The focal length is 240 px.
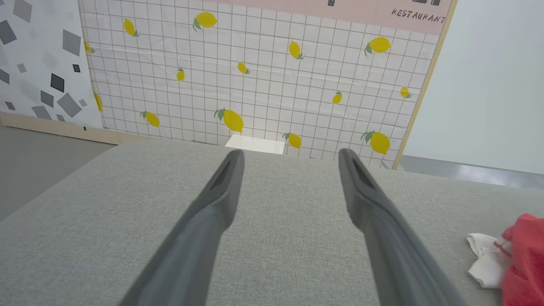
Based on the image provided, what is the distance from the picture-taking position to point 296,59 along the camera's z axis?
811 mm

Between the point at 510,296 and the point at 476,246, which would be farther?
the point at 476,246

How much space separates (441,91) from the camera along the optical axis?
3.164 ft

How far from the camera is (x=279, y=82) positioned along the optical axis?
2.805 feet

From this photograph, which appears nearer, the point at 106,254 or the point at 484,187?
the point at 106,254

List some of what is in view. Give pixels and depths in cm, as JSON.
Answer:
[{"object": "lemon-patterned tiled panel", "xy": [262, 70], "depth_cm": 84.1}]

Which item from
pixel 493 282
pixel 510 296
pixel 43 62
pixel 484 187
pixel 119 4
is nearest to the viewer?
pixel 510 296

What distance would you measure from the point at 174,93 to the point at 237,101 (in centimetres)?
24.8

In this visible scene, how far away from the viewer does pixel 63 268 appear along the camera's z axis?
0.733ft

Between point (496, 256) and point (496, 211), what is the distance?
130mm

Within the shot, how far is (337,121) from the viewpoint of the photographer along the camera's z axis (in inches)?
35.44

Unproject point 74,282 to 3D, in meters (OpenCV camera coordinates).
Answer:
(-0.174, 0.114, 0.213)

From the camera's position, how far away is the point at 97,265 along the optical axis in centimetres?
22.7

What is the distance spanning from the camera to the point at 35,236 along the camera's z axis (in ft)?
0.833

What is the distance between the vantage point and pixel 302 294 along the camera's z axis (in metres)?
0.216

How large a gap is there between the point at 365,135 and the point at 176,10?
80.8 cm

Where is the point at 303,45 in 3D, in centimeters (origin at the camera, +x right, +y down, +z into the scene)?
(10.8, -36.7, 78.6)

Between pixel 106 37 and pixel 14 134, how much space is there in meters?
0.715
